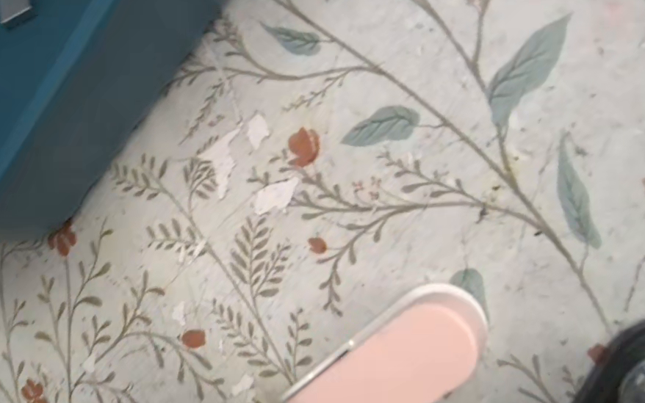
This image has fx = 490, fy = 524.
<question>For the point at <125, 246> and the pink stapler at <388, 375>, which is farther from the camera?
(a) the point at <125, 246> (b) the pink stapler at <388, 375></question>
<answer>(a) the point at <125, 246></answer>
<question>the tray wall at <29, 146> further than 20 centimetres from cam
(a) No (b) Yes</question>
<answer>(a) No</answer>
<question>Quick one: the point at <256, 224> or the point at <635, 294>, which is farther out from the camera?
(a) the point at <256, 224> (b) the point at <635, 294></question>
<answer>(a) the point at <256, 224></answer>
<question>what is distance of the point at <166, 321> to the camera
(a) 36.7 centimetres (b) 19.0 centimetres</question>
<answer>(b) 19.0 centimetres</answer>
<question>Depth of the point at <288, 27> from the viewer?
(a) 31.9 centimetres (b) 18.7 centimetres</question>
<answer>(b) 18.7 centimetres</answer>
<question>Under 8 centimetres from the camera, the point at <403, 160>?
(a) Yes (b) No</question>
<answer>(b) No</answer>
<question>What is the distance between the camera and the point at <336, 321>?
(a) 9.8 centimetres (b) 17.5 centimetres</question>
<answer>(b) 17.5 centimetres</answer>
